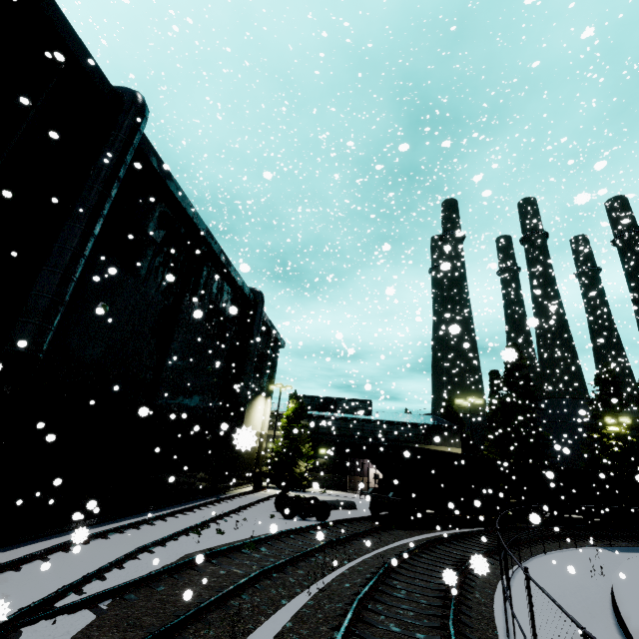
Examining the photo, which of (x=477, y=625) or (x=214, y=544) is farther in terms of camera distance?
(x=214, y=544)

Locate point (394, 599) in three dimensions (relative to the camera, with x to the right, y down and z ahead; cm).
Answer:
(202, 751, 856)

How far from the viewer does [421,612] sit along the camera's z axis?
7918 millimetres

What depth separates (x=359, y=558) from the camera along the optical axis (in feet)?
39.9

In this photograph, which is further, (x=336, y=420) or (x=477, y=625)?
(x=336, y=420)

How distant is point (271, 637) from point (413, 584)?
209 inches

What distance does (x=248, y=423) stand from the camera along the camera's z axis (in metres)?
30.8

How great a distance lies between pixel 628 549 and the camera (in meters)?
20.8

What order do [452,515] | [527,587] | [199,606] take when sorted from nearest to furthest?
1. [527,587]
2. [199,606]
3. [452,515]

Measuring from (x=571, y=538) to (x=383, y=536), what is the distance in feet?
43.8

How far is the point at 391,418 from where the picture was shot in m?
38.6

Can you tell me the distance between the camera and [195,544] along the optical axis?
38.0 feet

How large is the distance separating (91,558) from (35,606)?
3473 millimetres

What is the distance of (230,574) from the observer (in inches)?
356

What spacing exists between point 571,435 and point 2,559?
5224 cm

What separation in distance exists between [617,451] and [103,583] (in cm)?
4811

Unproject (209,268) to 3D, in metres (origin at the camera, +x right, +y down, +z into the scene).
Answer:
(-7.68, -3.58, 22.25)

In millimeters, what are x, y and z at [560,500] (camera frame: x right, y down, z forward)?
(19516, 14667, 25859)

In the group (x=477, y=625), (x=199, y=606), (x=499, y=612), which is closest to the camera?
(x=199, y=606)

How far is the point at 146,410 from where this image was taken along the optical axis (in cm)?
447

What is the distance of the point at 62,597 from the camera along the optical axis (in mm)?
6551

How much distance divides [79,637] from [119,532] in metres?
7.03

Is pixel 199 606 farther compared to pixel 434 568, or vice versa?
pixel 434 568
